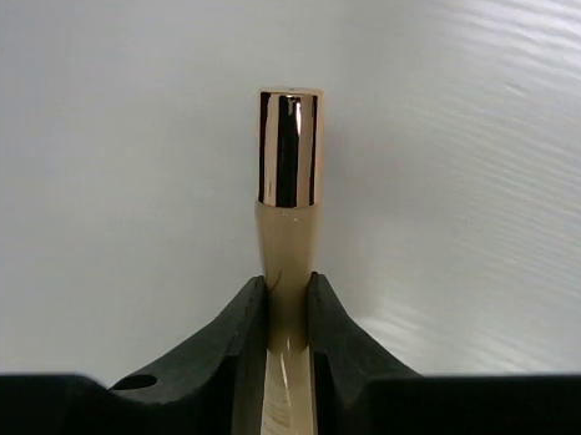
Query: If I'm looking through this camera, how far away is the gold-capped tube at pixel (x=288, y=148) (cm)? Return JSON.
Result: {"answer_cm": 12.2}
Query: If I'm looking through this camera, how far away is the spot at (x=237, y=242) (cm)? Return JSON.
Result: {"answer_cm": 22.8}
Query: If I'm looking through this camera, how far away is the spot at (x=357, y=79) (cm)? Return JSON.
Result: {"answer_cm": 19.7}
